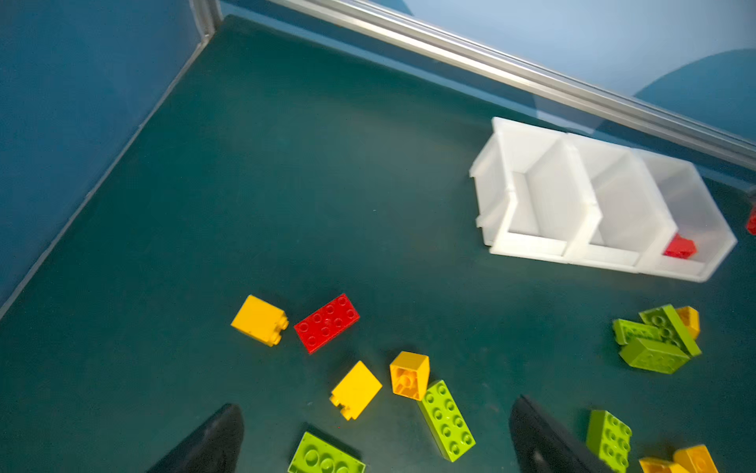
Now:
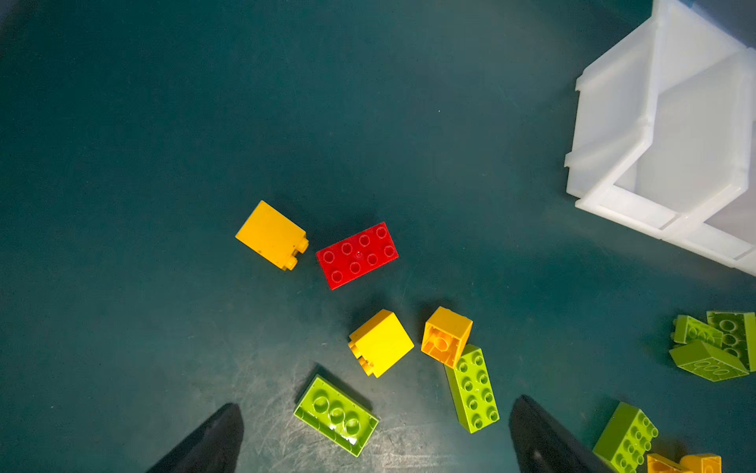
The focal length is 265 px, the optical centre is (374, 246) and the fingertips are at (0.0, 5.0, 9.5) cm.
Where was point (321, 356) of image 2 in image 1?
[307, 415]
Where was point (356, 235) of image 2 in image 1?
[324, 306]
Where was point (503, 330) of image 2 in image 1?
[463, 362]
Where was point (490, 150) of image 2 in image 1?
[419, 227]
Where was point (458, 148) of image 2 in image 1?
[395, 230]
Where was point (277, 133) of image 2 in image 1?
[258, 246]
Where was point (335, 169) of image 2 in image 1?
[303, 262]
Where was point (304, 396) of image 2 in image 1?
[295, 453]
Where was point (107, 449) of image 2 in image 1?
out of view
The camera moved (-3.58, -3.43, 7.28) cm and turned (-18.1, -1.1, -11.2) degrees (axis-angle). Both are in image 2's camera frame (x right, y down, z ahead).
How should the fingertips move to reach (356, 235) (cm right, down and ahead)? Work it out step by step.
In image 1: (324, 306)
Lens distortion: small
Corrected for the turn = (324, 306) rotated by (18.1, 1.1, 11.2) degrees = (328, 212)
Parallax in x = 328 − 356 = -28 px
Pixels from centre = 328 − 374 = -46 px
Depth = (focal length × move right − pixels from centre × move ahead) ÷ parallax = (265 × (-3.58) − (-46) × 7.28) ÷ (-28) = (-948.7 − (-334.88)) ÷ (-28) = -613.82 ÷ (-28) = 21.9 cm
Right of the camera = (x − centre x) × depth ÷ focal length = (356 − 374) × 21.9 ÷ 265 = -1.5 cm
Down from the camera = (y − centre y) × depth ÷ focal length = (235 − 246) × 21.9 ÷ 265 = -0.9 cm
From the fingertips = (right, down, depth) − fingertips = (-1.5, -0.9, 21.9) − (0.0, 5.0, 9.5) = (-1.5, -5.9, 12.4) cm
Between the fingers? no
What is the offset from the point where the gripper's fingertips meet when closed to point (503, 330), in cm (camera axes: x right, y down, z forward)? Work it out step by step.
In image 1: (463, 362)
Lens distortion: small
Corrected for the turn = (463, 362) rotated by (18.1, 1.1, 11.2) degrees = (446, 286)
Parallax in x = 446 − 503 = -57 px
Pixels from centre = 446 − 374 = 72 px
Depth = (focal length × move right − pixels from centre × move ahead) ÷ parallax = (265 × (-3.58) − 72 × 7.28) ÷ (-57) = (-948.7 − 524.16) ÷ (-57) = -1472.86 ÷ (-57) = 25.8 cm
Right of the camera ≈ 12.6 cm
Down from the camera ≈ 7.6 cm
From the fingertips = (right, down, depth) − fingertips = (12.6, 7.6, 25.8) − (0.0, 5.0, 9.5) = (12.6, 2.6, 16.3) cm
Between the fingers? no
